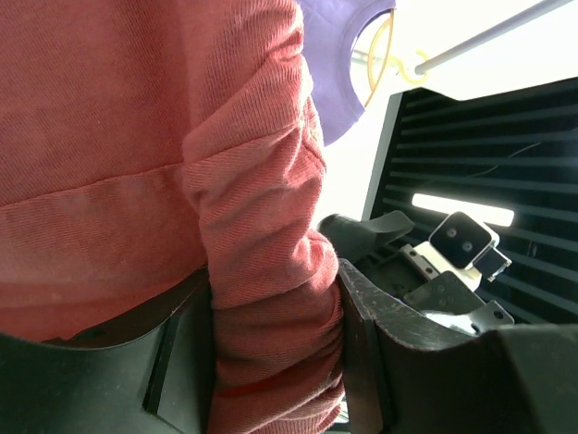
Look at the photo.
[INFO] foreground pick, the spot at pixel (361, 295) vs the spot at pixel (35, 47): the spot at pixel (361, 295)
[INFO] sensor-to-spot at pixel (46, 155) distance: 136 millimetres
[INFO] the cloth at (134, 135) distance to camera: 139 millimetres
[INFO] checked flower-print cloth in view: no
